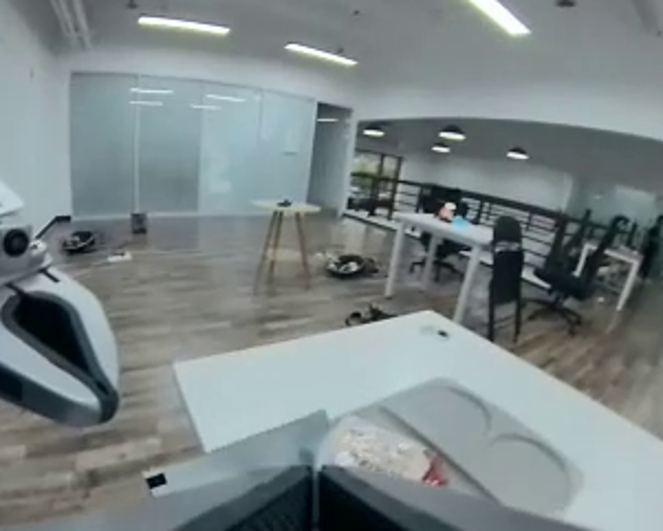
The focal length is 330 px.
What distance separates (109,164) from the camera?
4.652 metres

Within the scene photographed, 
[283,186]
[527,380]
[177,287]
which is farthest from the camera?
[283,186]

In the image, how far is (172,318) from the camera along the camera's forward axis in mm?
2125

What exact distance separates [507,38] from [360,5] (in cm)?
215.1

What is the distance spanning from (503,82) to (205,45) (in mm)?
4512

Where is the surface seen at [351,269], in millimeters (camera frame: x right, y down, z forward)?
(198, 42, 3316)

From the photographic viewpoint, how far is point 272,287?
289.8 centimetres

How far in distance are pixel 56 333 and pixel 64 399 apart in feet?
0.197

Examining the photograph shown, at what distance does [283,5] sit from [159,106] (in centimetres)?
249.9

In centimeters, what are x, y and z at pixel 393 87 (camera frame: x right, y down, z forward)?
(109.8, -319.3, 563.1)

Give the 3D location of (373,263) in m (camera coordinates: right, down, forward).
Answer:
(0.450, -0.027, 3.568)

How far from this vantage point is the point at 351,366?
0.523 m

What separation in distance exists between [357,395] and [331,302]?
7.489ft

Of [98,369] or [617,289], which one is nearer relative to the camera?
[98,369]

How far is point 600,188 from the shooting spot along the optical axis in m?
4.104

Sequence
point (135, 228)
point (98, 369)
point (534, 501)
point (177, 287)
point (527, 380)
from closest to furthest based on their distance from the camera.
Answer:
point (98, 369) → point (534, 501) → point (527, 380) → point (177, 287) → point (135, 228)

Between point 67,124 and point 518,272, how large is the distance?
6133 millimetres

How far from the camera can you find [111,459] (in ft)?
3.252

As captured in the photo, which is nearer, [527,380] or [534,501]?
[534,501]

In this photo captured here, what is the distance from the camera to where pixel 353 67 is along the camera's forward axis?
19.664 feet

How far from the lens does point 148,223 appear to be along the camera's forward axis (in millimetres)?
4705

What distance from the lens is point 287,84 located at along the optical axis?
5.565m

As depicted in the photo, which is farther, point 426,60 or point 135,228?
point 426,60
